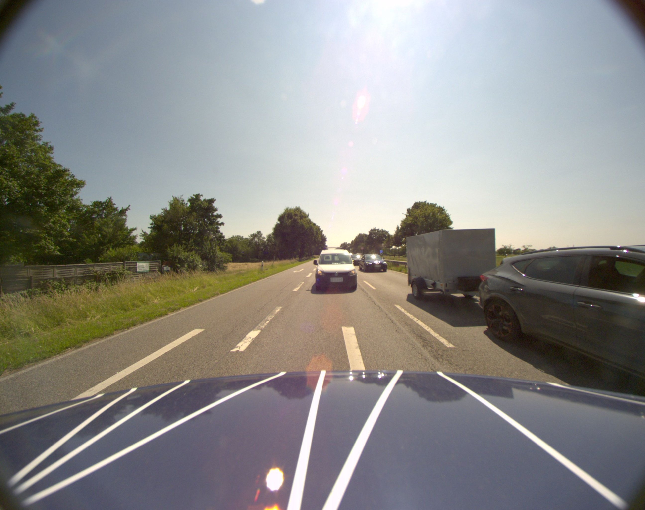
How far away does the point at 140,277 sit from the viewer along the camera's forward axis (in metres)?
17.4

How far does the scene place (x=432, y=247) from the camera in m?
6.39

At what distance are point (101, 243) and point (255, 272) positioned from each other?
63.4ft

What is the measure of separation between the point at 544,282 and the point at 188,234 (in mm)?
32432

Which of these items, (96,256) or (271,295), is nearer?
(271,295)

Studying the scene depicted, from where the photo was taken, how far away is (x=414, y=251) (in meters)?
7.68

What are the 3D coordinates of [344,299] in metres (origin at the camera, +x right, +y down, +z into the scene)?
(0.76, 1.52, 8.22)

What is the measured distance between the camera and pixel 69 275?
41.6 ft

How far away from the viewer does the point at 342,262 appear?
11.4 metres

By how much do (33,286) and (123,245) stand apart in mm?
19587

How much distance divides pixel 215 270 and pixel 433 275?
88.8 feet

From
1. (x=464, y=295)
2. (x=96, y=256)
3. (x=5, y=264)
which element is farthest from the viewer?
(x=96, y=256)

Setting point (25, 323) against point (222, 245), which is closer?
point (25, 323)

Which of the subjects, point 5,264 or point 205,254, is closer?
point 5,264

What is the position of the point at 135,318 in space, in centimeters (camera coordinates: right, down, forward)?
(-529, 170, 638)

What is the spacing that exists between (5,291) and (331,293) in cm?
1462

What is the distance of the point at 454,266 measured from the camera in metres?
6.39

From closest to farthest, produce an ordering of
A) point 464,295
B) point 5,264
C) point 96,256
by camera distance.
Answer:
point 464,295 < point 5,264 < point 96,256

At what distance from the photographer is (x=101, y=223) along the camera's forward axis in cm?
2608

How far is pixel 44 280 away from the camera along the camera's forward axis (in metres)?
11.6

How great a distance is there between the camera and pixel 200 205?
1148 inches

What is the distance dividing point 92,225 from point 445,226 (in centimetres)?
5504

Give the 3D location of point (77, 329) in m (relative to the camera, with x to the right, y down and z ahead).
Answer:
(-6.37, 1.86, 5.86)
